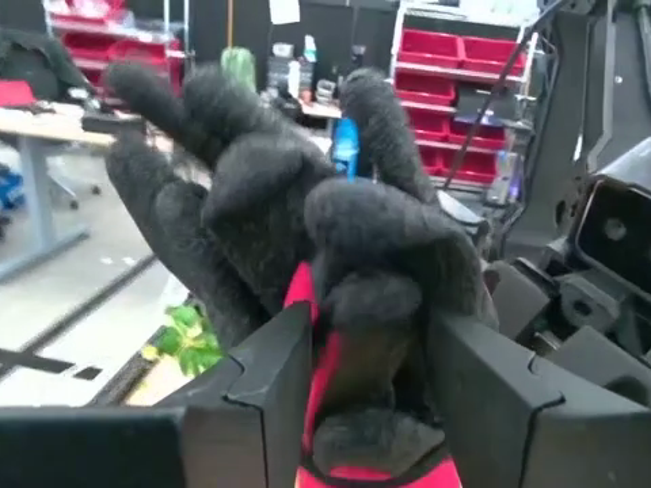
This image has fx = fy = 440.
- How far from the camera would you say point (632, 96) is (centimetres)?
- 29.5 centimetres
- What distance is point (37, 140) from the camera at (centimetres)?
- 234.4 centimetres
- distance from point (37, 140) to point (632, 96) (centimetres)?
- 273.2 centimetres
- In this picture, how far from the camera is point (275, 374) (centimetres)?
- 6.9 centimetres
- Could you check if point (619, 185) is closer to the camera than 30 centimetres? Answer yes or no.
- yes
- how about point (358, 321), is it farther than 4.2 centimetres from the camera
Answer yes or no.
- yes
